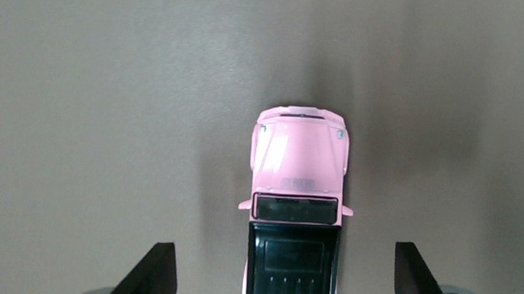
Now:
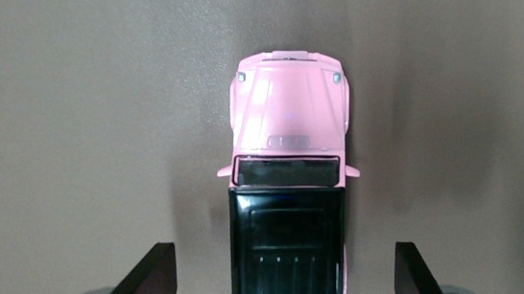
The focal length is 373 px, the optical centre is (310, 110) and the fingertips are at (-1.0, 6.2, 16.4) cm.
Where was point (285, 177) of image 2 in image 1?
[293, 214]
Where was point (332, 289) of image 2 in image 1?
out of view
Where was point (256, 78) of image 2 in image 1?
[274, 130]
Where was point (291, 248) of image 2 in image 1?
[295, 271]
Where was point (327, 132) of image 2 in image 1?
[329, 178]
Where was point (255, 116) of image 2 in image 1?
[272, 161]
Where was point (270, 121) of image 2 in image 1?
[283, 166]
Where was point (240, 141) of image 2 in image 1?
[258, 180]
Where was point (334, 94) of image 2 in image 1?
[337, 147]
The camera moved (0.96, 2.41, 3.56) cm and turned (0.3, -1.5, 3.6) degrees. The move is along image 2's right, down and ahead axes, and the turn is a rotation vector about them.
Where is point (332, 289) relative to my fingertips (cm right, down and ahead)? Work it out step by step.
In image 1: out of view, so can't triangulate
Estimated depth ≈ 14.4 cm
Right of the camera = (x − centre x) × depth ÷ focal length = (332 − 310) × 14.4 ÷ 373 = 0.8 cm
Down from the camera = (y − centre y) × depth ÷ focal length = (289 − 110) × 14.4 ÷ 373 = 6.9 cm
From the fingertips = (right, down, depth) − fingertips = (0.8, 6.9, 14.4) − (-1.0, 6.2, 16.4) = (1.8, 0.7, -2.0) cm
If I closed now, would that point be between the fingertips? yes
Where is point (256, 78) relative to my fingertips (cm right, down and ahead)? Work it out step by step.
In image 1: (274, 130)
Lens distortion: small
Corrected for the turn = (274, 130) rotated by (-0.3, 1.5, -3.6) degrees = (285, 134)
Disparity in y = 134 − 78 = 56 px
Pixels from centre = 134 − 110 = 24 px
Depth = (focal length × move down − pixels from centre × move ahead) ÷ disparity = (373 × 2.41 − 24 × 3.56) ÷ 56 = (898.93 − 85.44) ÷ 56 = 813.49 ÷ 56 = 14.5 cm
Right of the camera = (x − centre x) × depth ÷ focal length = (256 − 310) × 14.5 ÷ 373 = -2.1 cm
Down from the camera = (y − centre y) × depth ÷ focal length = (78 − 110) × 14.5 ÷ 373 = -1.2 cm
From the fingertips = (right, down, depth) − fingertips = (-2.1, -1.2, 14.5) − (-1.0, 6.2, 16.4) = (-1.1, -7.4, -1.9) cm
If I closed now, would that point be between the fingertips? no
